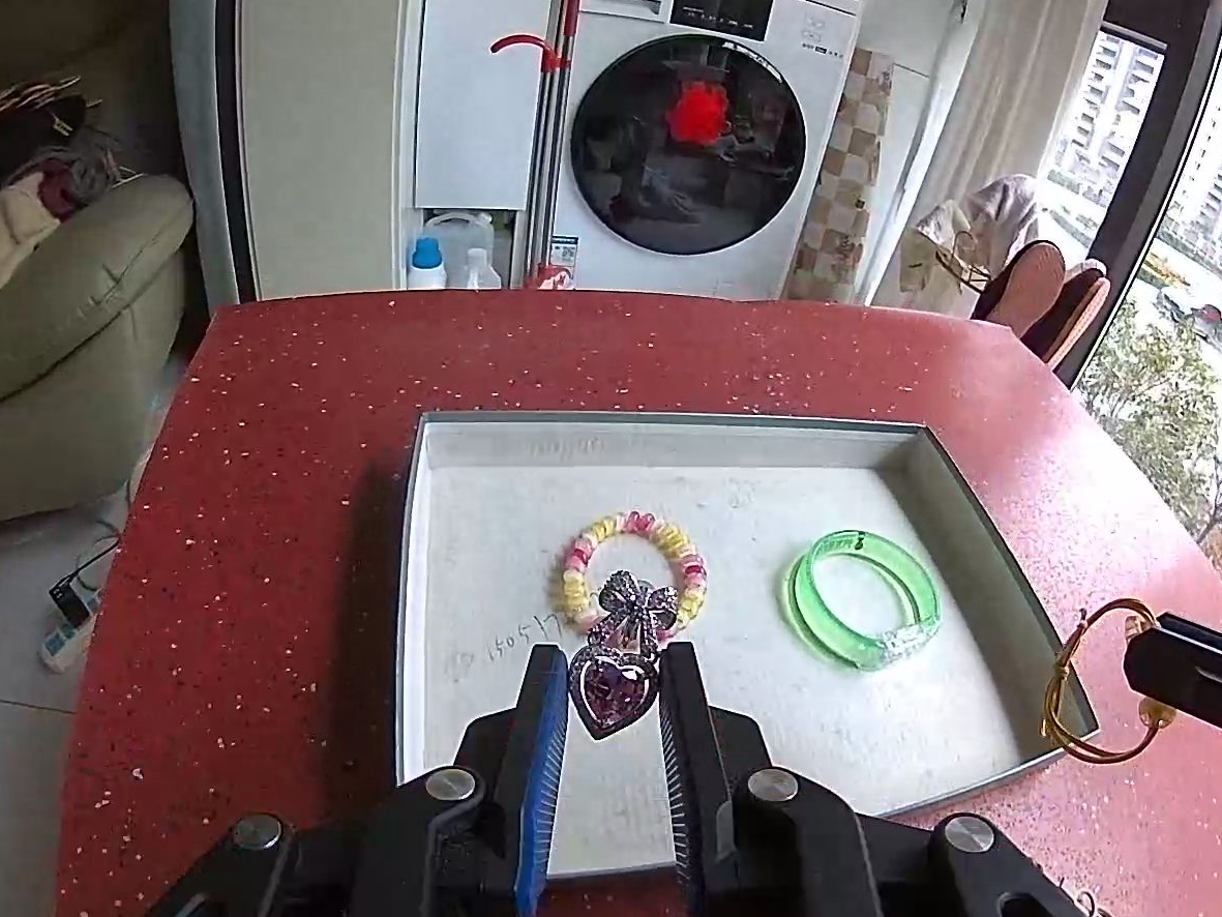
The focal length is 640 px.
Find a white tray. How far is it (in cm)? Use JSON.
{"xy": [668, 425], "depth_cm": 32.6}
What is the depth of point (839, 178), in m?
1.302
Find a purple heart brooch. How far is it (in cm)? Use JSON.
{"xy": [608, 694], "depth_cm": 12.8}
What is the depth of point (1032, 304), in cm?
87.2
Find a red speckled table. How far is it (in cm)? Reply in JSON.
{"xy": [246, 516], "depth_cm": 28.3}
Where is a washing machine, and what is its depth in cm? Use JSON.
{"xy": [689, 144], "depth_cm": 115.6}
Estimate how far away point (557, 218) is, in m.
1.241
